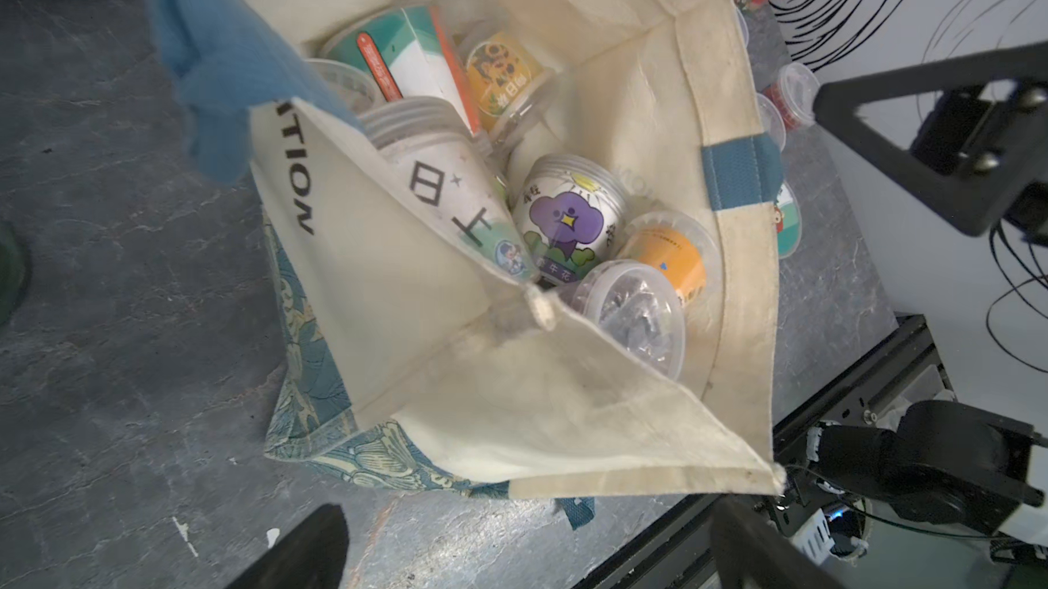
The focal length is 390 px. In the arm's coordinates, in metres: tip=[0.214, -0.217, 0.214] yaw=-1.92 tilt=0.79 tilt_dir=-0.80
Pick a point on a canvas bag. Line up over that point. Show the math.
Canvas bag: at (624, 438)
Where the gripper would land: (442, 458)
Error right in the picture ≈ 0.047 m
Error up in the picture ≈ 0.014 m
Picture right, in the arm's axes = (cos(yaw), sin(yaw)) = (cos(-1.92), sin(-1.92)) = (-0.342, -0.940)
Picture up, in the arm's axes = (-sin(yaw), cos(yaw)) = (0.940, -0.342)
Move = error right · picture right + error up · picture up = 0.047 · (-0.342, -0.940) + 0.014 · (0.940, -0.342) = (-0.003, -0.049) m
New position = tip + move = (0.214, -0.217) + (-0.003, -0.049) = (0.211, -0.266) m
Distance to move = √((-0.003)² + (-0.049)²) = 0.049 m
Lined up before moving (within 0.02 m)? 0.049 ≥ 0.02, so no
